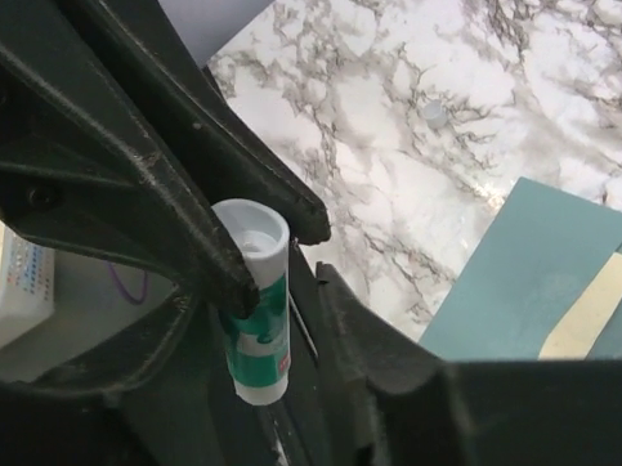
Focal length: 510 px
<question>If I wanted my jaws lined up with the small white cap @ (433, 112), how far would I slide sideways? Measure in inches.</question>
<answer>6.0in right</answer>
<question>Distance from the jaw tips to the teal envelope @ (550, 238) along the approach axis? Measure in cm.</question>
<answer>15.7cm</answer>
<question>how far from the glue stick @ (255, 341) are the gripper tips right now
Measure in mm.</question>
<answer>23mm</answer>
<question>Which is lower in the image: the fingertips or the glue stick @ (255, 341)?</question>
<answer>the glue stick @ (255, 341)</answer>
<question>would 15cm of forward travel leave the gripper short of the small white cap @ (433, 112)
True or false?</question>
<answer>true</answer>
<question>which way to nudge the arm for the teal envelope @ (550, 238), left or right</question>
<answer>right</answer>
